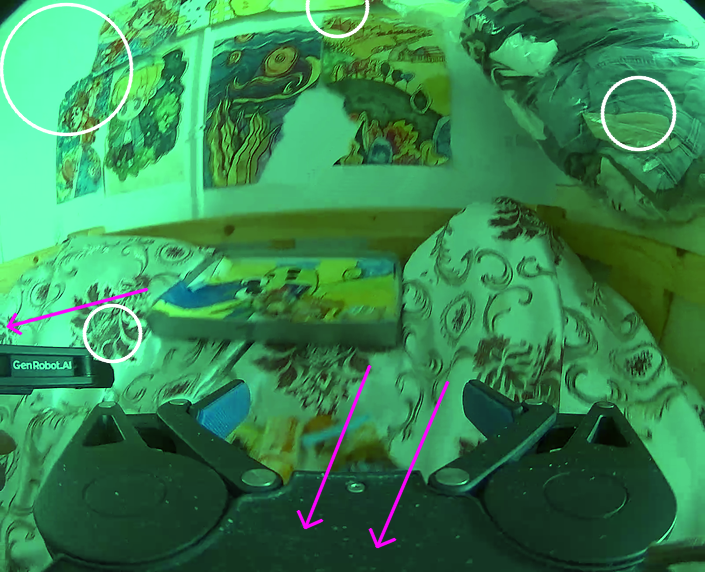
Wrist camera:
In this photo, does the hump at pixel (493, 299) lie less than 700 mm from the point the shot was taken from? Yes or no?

yes

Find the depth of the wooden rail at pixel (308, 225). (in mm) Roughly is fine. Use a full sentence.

The z-distance from the camera to the wooden rail at pixel (308, 225) is 604 mm.

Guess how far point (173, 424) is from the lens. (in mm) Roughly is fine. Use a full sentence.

In this image, the depth of point (173, 424) is roughly 71 mm.

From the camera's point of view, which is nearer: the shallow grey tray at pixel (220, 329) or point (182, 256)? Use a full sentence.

Of the shallow grey tray at pixel (220, 329) and point (182, 256), the shallower in depth is the shallow grey tray at pixel (220, 329).

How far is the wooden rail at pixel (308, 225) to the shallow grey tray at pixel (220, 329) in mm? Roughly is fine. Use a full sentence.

In the real scene, the wooden rail at pixel (308, 225) and the shallow grey tray at pixel (220, 329) are separated by 286 mm, point to point.

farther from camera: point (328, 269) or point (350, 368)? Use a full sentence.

Comparing point (328, 269) with point (350, 368), the object at greater depth is point (328, 269).

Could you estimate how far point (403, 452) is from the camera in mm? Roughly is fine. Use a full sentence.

Point (403, 452) appears at a camera distance of 279 mm.

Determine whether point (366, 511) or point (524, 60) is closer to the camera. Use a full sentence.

Checking point (366, 511) against point (524, 60), the one with less depth is point (366, 511).

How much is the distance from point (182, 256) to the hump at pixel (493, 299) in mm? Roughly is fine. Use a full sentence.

Measured in 3D, the distance from point (182, 256) to the hump at pixel (493, 299) is 511 mm.

